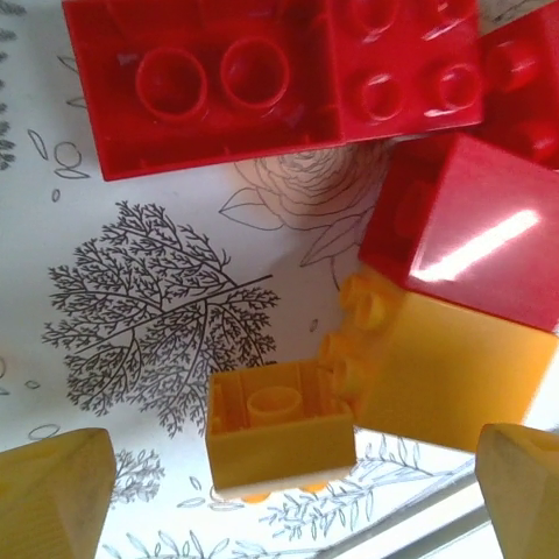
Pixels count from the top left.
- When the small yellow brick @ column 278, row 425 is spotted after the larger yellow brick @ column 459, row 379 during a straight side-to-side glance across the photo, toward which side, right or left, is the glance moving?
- Left.
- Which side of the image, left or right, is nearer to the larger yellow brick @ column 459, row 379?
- Right.
